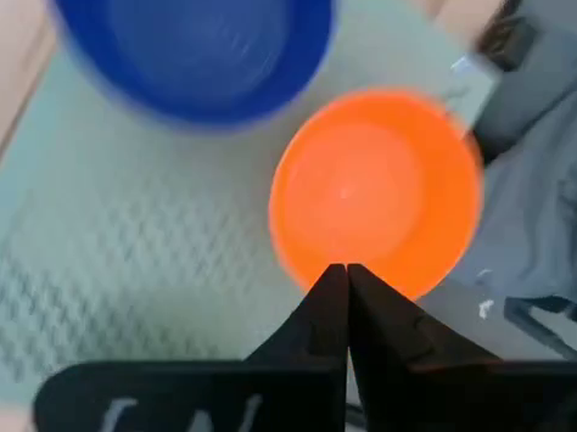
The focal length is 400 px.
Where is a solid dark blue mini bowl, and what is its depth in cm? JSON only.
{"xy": [209, 56], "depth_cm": 21.0}
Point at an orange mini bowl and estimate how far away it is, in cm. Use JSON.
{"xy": [375, 202], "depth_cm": 24.8}
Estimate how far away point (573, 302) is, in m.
0.837
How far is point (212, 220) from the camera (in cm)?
23.3
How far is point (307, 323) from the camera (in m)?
0.070
